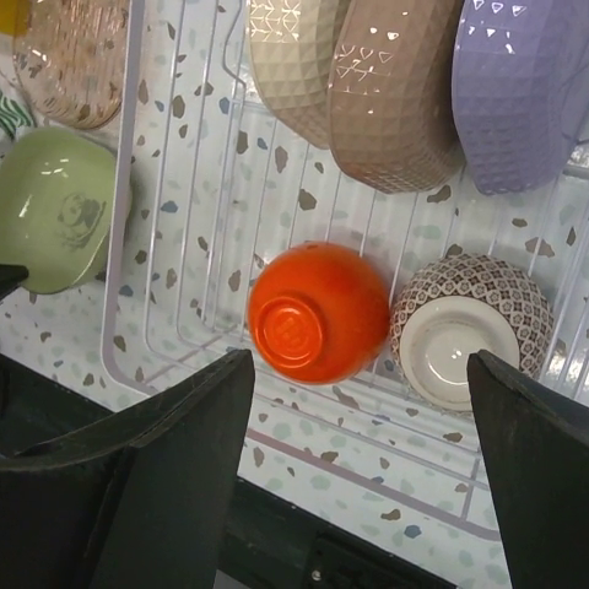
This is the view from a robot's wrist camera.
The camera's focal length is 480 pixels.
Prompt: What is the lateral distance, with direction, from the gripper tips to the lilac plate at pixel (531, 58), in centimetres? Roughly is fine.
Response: 7 centimetres to the right

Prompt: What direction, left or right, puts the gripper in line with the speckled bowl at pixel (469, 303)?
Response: right

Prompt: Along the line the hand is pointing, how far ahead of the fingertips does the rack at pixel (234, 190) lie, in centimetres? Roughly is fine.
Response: 26 centimetres

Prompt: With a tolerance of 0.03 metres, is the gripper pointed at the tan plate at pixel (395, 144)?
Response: yes

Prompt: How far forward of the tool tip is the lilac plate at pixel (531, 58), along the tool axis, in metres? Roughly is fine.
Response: 0.12 metres

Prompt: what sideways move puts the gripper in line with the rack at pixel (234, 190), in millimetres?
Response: 110 millimetres to the left

